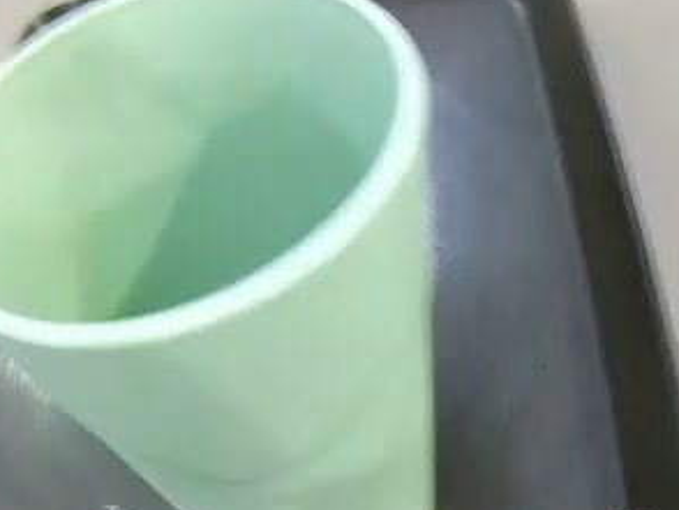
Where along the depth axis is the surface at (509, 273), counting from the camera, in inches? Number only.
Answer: 11.6
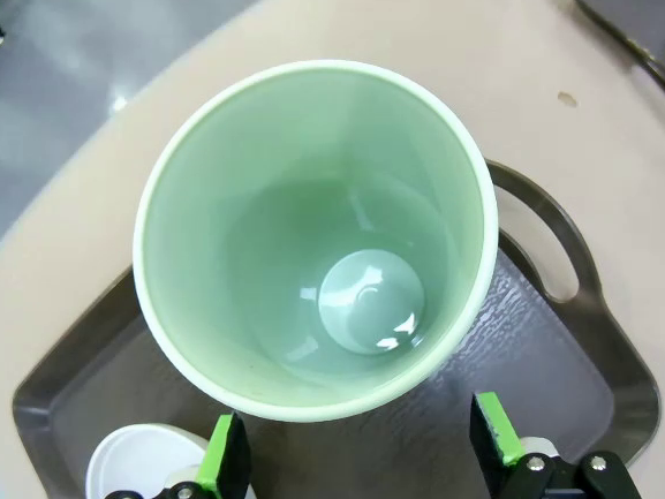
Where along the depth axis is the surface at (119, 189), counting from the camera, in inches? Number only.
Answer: 10.6
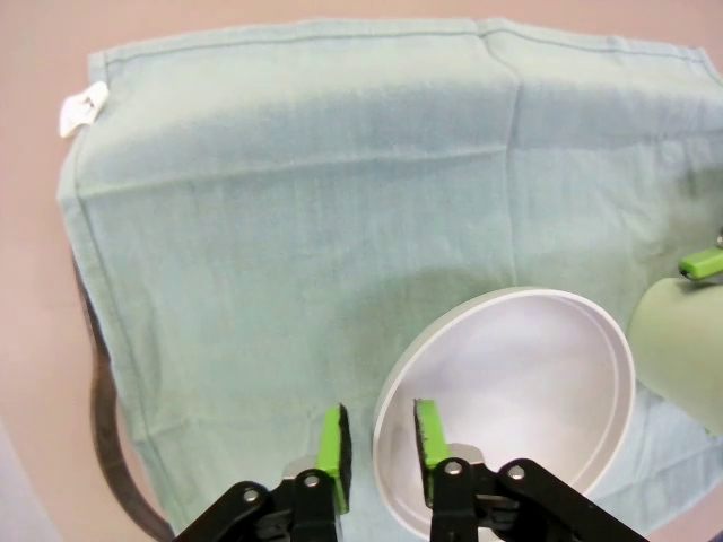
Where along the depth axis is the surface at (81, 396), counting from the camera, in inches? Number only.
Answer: 6.4
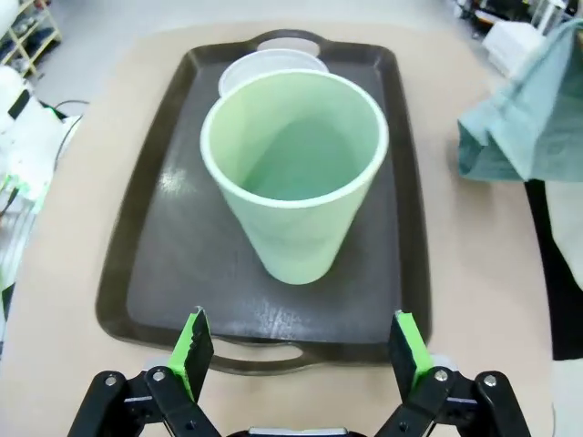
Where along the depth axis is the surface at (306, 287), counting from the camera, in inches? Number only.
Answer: 10.9
